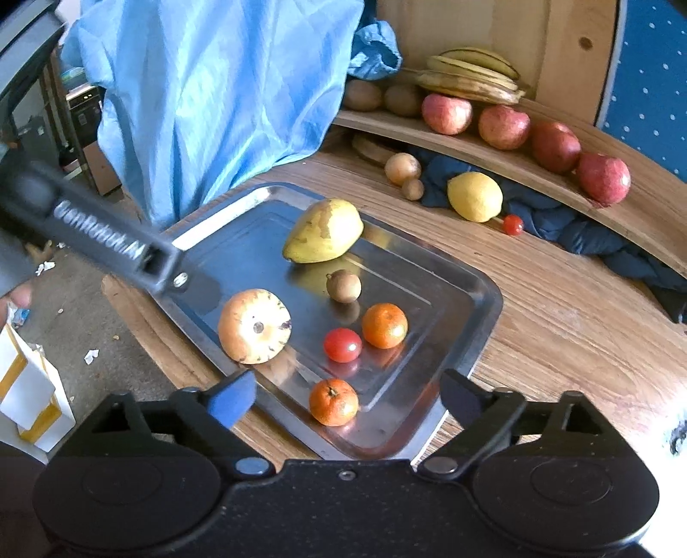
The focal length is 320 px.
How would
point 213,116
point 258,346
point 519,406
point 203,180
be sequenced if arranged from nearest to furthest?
point 519,406 < point 258,346 < point 213,116 < point 203,180

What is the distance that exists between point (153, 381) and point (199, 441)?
108.0cm

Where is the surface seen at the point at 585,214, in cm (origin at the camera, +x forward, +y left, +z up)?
(27.0, -25.9, 8.8)

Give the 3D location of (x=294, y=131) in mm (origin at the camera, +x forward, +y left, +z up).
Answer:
(392, 70, 223)

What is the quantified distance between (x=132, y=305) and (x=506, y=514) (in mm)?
309

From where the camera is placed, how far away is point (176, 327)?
0.237 meters

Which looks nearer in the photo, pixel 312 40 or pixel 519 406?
pixel 519 406

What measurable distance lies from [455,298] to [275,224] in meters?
0.194

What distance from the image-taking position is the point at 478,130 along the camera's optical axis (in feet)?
1.159

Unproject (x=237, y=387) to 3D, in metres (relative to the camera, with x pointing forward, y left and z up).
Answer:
(0.107, 0.039, -0.033)

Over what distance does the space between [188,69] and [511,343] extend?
0.422 m

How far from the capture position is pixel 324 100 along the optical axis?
376mm

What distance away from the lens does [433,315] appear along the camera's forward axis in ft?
0.817

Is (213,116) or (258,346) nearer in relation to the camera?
(258,346)

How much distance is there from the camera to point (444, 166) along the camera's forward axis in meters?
0.343

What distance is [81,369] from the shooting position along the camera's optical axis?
3.042 feet

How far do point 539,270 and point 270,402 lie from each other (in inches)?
11.05

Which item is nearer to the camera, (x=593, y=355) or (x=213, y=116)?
(x=593, y=355)

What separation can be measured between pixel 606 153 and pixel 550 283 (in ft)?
0.687

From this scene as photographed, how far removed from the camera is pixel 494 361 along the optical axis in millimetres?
221

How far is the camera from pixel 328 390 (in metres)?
0.182

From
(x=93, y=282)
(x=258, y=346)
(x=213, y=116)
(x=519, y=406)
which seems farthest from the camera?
(x=93, y=282)

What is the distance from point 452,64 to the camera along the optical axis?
1.002 feet
